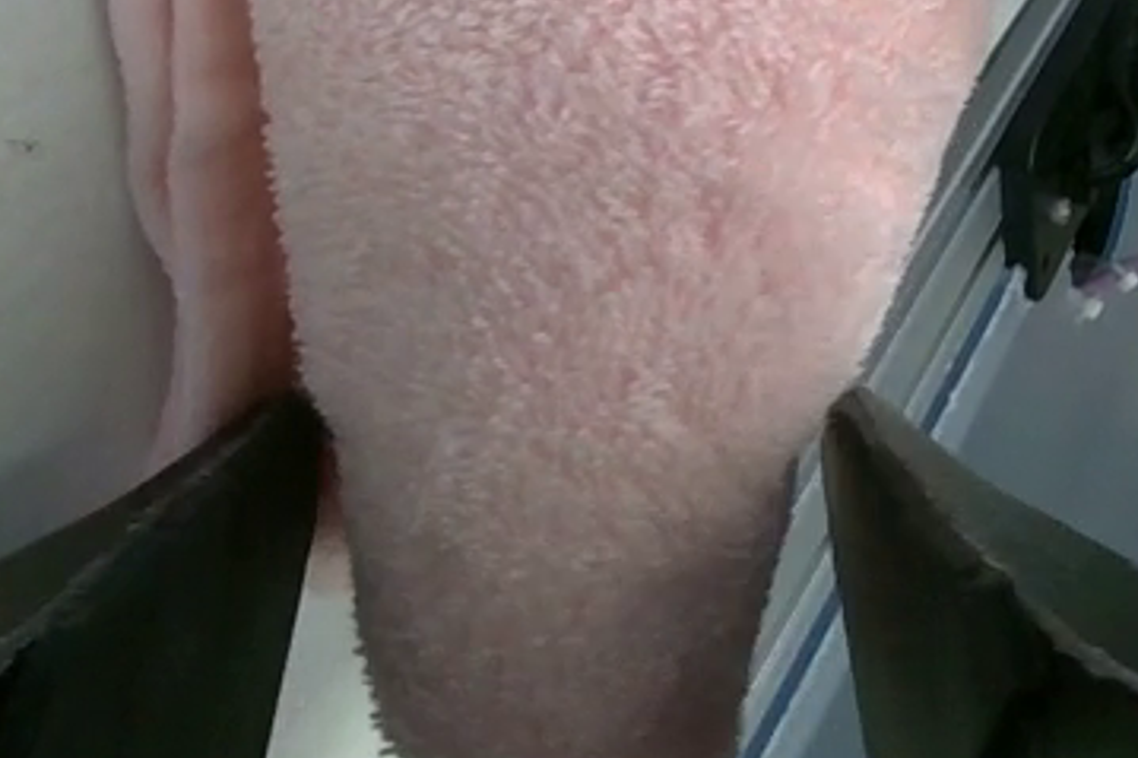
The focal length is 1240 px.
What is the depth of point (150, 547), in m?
0.095
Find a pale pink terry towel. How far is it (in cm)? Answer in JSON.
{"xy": [616, 30], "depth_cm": 11.2}
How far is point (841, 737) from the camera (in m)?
0.348
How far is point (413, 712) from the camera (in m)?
0.139
